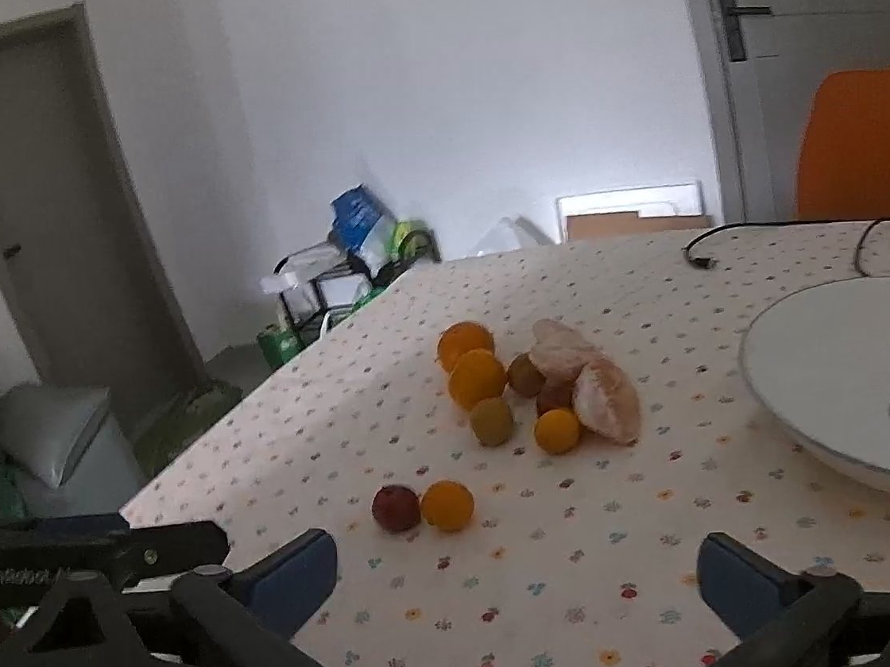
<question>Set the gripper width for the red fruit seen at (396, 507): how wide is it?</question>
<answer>1.0 in.</answer>
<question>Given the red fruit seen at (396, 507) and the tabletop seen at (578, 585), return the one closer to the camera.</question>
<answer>The tabletop.</answer>
